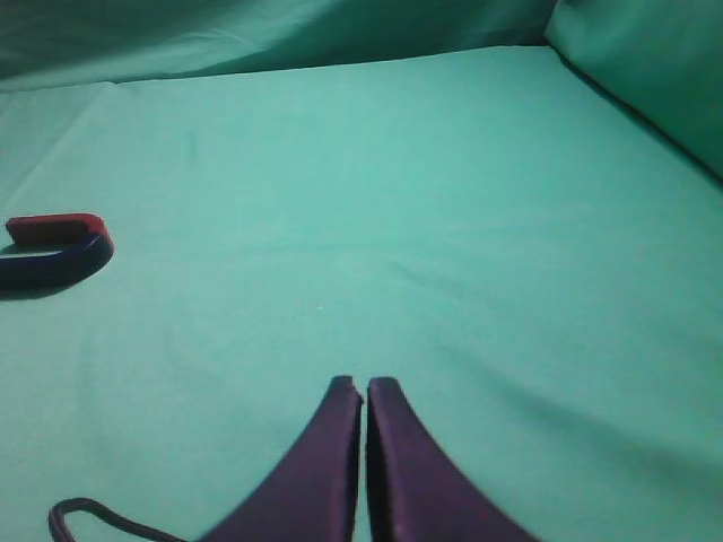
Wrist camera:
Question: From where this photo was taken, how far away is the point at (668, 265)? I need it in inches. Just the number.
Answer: 13.3

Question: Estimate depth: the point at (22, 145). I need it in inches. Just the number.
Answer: 22.2

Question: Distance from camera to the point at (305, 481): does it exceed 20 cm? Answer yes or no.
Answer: No

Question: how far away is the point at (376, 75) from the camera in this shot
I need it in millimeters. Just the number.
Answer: 618

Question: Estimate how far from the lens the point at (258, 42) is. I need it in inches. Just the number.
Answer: 26.2

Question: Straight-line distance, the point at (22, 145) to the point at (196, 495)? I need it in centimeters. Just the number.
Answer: 46.6

